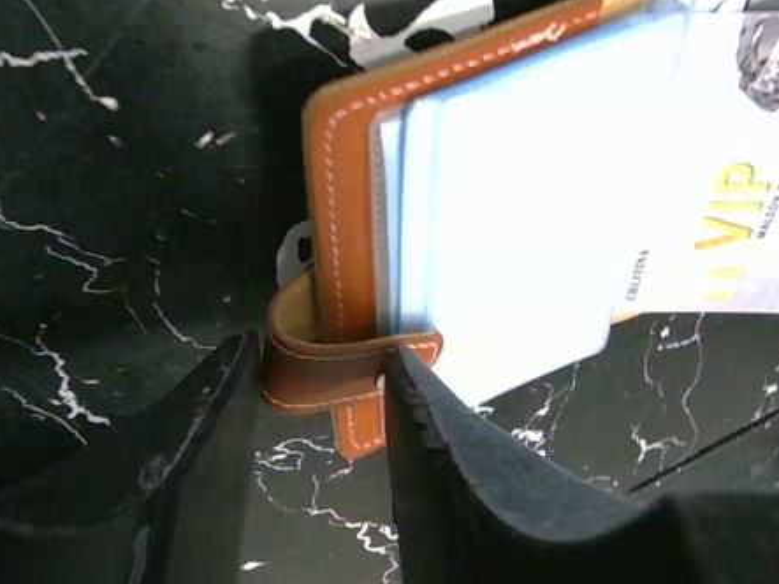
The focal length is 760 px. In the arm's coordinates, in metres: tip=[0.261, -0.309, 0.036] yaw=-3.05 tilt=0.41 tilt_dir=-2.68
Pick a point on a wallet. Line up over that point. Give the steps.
Wallet: at (329, 345)
Spot straight below the gripper: (317, 347)
Gap right in the image ≈ 0.001 m
Gap up in the image ≈ 0.008 m
Image right, in the arm's axes = (cos(yaw), sin(yaw)) = (cos(-3.05), sin(-3.05)) = (-0.996, -0.091)
Image up, in the arm's axes = (-sin(yaw), cos(yaw)) = (0.091, -0.996)
Move = gap right × image right + gap up × image up = 0.001 × (-0.996, -0.091) + 0.008 × (0.091, -0.996) = (0.000, -0.008) m
Target = tip + move = (0.261, -0.309) + (0.000, -0.008) = (0.261, -0.317) m
Distance to move = √(0.000² + (-0.008)²) = 0.008 m
Lined up before moving (within 0.02 m)? 0.008 < 0.02, so yes
